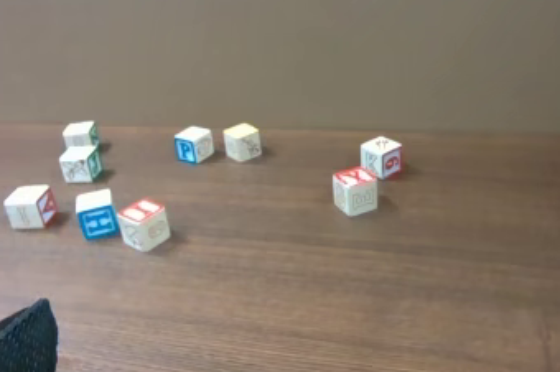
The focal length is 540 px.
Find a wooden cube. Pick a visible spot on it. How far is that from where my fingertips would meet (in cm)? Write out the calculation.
Where the fingertips would meet: pixel (313, 334), depth: about 9.5 cm
Wooden cube: pixel (28, 203), depth: about 47.9 cm
Forward = object depth - fingertip depth = 47.9 - 9.5 = 38.4 cm
Right of the fingertips: about -25.7 cm
Down from the fingertips: about 2.4 cm
Total distance = sqrt(forward^2 + right^2 + down^2) = sqrt(38.4^2 + (-25.7)^2 + 2.4^2) = 46.3 cm
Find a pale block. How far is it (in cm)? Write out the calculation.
Pixel: (354, 180)
Edges: (353, 169), (357, 215)
Apparent size = sqrt((357 - 353)^2 + (215 - 169)^2) = 46 px
Actual size: about 4.1 cm
Distance = focal length * actual size / apparent size = 540 * 4.1 / 46 = 48.1 cm
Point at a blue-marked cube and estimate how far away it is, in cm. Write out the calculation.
Pixel: (94, 204)
Edges: (92, 193), (100, 237)
Apparent size = sqrt((100 - 92)^2 + (237 - 193)^2) = 45 px
Actual size: about 3.9 cm
Distance = focal length * actual size / apparent size = 540 * 3.9 / 45 = 46.8 cm
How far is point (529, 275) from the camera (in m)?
0.386
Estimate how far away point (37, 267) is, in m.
0.435
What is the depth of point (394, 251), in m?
0.423
